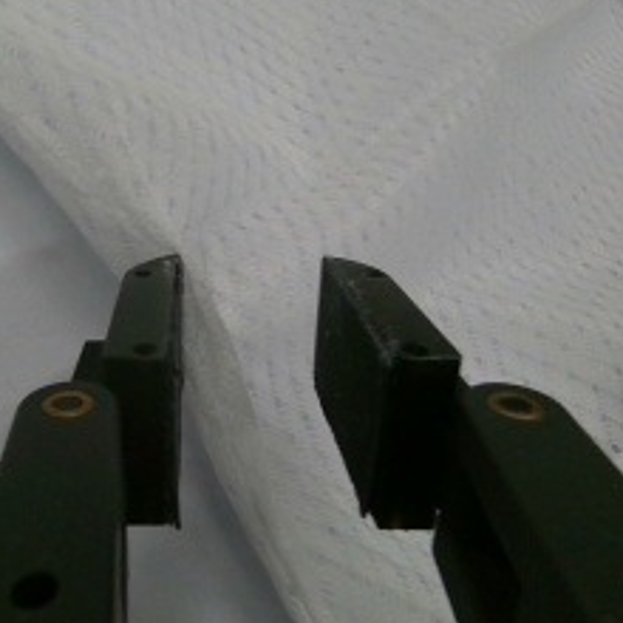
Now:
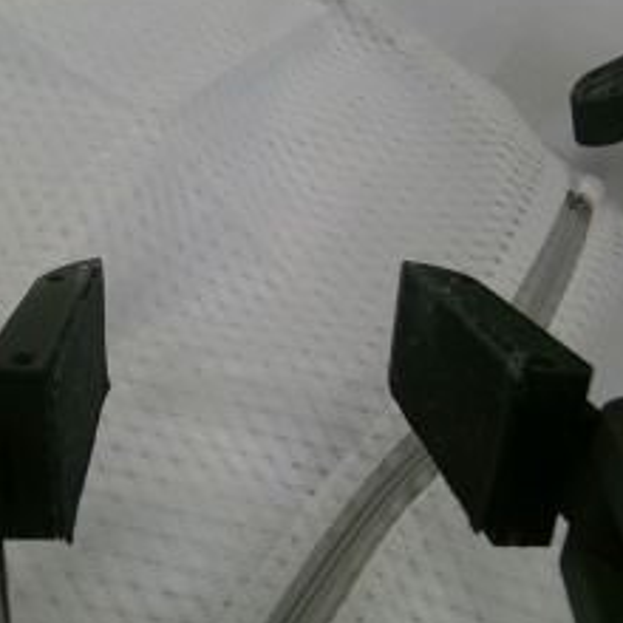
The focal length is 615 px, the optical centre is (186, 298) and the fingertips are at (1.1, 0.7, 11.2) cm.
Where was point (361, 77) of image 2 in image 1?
out of view
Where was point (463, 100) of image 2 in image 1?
out of view
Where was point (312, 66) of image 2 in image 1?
[597, 44]
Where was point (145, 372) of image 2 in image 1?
[460, 310]
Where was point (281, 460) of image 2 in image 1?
[592, 410]
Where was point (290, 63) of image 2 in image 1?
[578, 36]
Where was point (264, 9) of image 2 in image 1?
out of view
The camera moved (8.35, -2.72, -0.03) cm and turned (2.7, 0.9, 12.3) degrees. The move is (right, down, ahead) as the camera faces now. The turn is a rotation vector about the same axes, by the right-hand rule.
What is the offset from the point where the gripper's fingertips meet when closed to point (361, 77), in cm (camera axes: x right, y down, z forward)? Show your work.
In image 1: out of view, so can't triangulate
Estimated depth ≈ 24.8 cm
Right of the camera = (x − centre x) × depth / focal length = (361 − 186) × 24.8 / 615 = 7.1 cm
Down from the camera = (y − centre y) × depth / focal length = (77 − 298) × 24.8 / 615 = -8.9 cm
Offset = (right, down, depth) − fingertips = (7.1, -8.9, 24.8) − (1.1, 0.7, 11.2) = (6.0, -9.6, 13.6) cm
Between the fingers? no
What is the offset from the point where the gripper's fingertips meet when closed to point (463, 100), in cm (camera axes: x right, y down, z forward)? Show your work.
In image 1: out of view, so can't triangulate
Estimated depth ≈ 26.2 cm
Right of the camera = (x − centre x) × depth / focal length = (463 − 186) × 26.2 / 615 = 11.8 cm
Down from the camera = (y − centre y) × depth / focal length = (100 − 298) × 26.2 / 615 = -8.4 cm
Offset = (right, down, depth) − fingertips = (11.8, -8.4, 26.2) − (1.1, 0.7, 11.2) = (10.7, -9.1, 15.0) cm
Between the fingers? no
